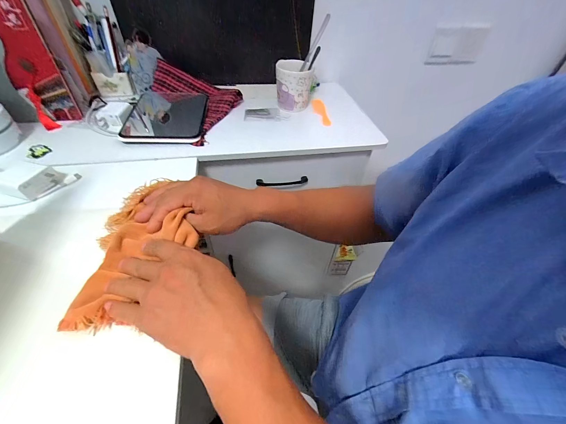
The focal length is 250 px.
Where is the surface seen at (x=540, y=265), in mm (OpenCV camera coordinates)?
(168, 35, 166)

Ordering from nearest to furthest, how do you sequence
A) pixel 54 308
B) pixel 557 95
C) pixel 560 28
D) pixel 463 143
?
pixel 557 95 < pixel 463 143 < pixel 54 308 < pixel 560 28

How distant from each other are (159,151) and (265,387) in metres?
0.43

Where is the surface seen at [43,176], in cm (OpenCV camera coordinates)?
(-36.4, -5.4, 38.4)

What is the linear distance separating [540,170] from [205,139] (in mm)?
497

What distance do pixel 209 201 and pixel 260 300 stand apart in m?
0.36

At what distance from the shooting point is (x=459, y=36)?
69.9 centimetres

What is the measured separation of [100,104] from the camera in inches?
23.26

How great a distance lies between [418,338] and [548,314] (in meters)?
0.11

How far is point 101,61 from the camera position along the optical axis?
0.58m

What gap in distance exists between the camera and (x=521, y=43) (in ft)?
2.58

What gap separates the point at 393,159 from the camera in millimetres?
1098

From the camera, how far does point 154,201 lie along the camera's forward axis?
355 mm

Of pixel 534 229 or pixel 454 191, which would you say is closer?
pixel 534 229

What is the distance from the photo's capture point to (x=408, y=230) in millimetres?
294

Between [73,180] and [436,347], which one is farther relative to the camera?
[73,180]

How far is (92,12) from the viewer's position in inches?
21.81

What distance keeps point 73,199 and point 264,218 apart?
0.31m

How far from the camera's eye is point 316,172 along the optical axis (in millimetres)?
973

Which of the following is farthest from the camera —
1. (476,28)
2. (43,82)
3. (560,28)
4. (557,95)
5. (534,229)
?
(560,28)

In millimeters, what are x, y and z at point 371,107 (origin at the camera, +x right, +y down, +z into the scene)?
(308, -365, 881)

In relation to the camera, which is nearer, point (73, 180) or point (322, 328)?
point (73, 180)

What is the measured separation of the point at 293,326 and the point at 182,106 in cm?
62.0
